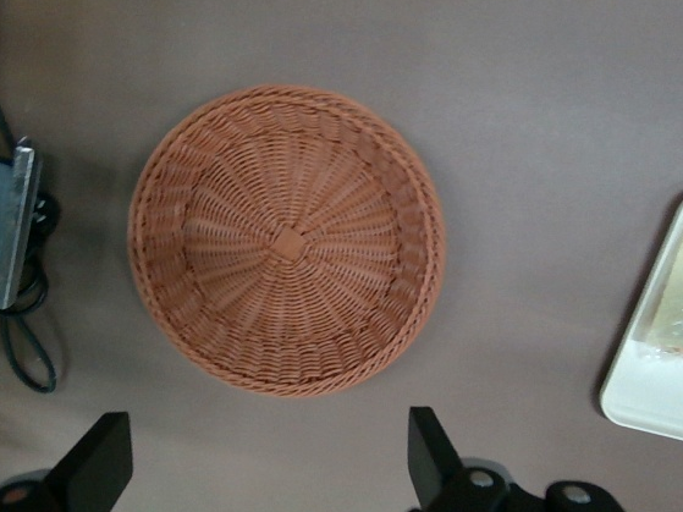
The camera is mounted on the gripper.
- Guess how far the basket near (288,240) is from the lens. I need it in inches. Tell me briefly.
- 18.5 in, roughly.
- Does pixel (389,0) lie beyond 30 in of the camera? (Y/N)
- N
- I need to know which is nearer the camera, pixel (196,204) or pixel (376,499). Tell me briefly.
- Pixel (196,204) sits closer.
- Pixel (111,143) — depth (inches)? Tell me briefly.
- Looks like 18.7 in.
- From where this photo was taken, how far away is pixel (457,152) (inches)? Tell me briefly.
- Pixel (457,152) sits about 18.2 in away.
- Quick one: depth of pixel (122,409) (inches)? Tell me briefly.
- About 21.7 in from the camera.
